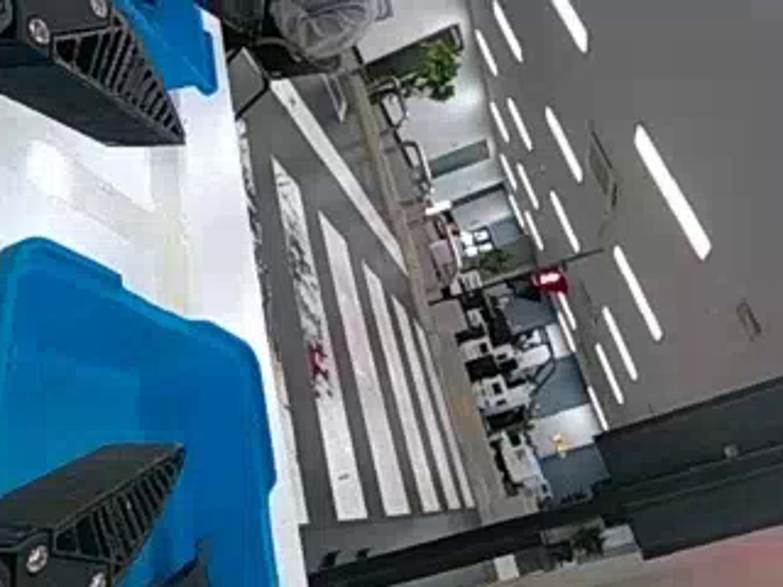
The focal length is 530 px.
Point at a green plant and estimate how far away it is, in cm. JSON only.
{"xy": [429, 81], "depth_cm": 790.0}
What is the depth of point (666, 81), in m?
3.781
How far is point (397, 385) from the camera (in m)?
4.514
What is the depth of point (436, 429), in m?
5.453
